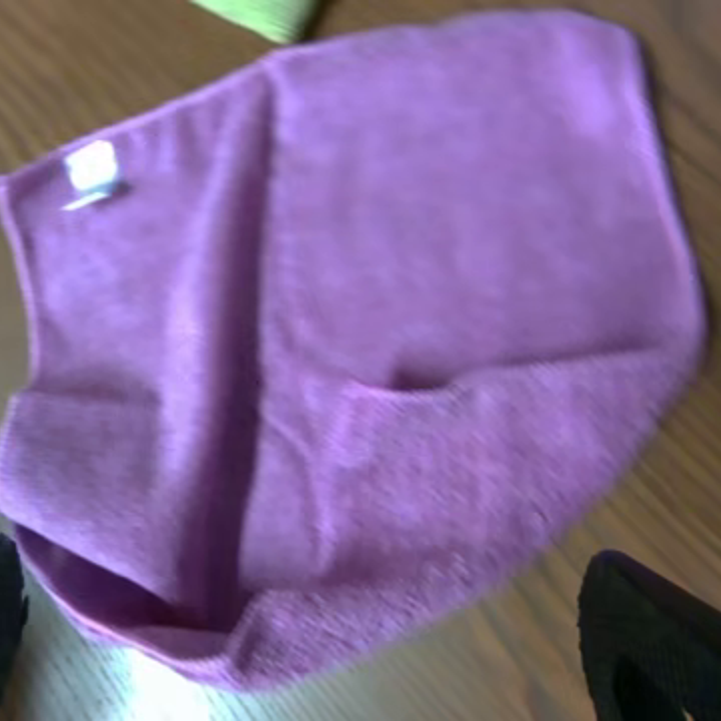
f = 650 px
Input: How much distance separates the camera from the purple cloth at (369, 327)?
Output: 26.9 centimeters
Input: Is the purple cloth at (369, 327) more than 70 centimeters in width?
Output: no
